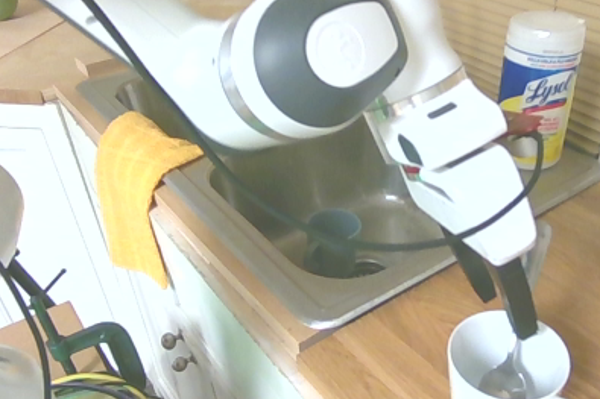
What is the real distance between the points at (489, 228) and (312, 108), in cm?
14.0
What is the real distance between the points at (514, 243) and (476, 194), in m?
0.044
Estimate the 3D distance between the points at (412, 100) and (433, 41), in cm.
4.5
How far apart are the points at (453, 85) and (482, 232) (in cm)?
11.2
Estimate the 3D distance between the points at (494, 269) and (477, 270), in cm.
10.9
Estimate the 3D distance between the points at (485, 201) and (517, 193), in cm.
2.3
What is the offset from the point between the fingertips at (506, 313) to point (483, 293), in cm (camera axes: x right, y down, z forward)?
-1.4, -1.3, 3.6
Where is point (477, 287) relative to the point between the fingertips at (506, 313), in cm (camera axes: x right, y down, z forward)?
-2.0, -1.9, 3.3
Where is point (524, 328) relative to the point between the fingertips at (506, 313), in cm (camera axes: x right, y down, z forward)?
0.4, 0.5, -4.9
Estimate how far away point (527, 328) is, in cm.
48.0
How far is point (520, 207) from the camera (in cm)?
39.9
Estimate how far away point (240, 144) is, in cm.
43.4
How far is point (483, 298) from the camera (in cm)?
56.4
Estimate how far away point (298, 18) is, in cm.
34.0
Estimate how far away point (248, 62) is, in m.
0.360
